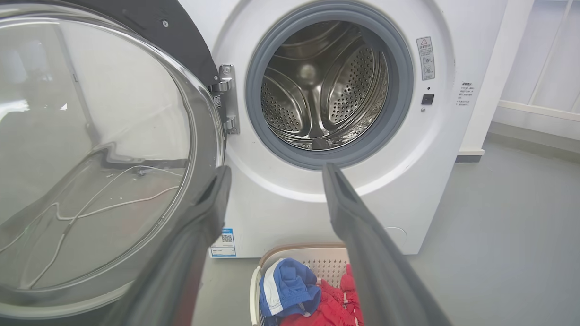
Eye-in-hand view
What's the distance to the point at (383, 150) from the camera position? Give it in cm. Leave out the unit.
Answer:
53.3
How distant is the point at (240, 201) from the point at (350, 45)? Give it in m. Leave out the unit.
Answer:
0.604
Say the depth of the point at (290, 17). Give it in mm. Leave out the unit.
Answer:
403
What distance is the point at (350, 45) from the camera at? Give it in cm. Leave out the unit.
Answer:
74.4
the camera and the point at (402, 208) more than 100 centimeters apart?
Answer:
Nope
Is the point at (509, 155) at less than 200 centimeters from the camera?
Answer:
Yep
